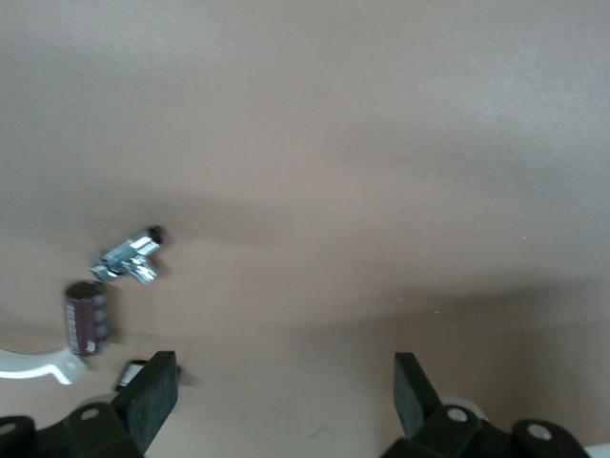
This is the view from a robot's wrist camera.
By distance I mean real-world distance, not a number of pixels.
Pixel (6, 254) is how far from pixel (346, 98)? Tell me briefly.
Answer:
Somewhere around 12.3 inches.
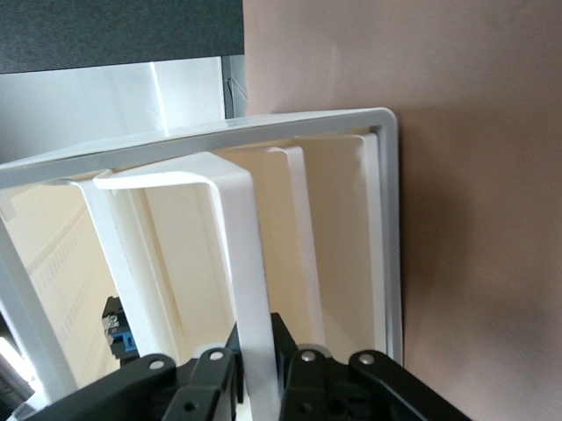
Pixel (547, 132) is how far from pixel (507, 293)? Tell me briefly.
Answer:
Somewhere around 3.9 inches.
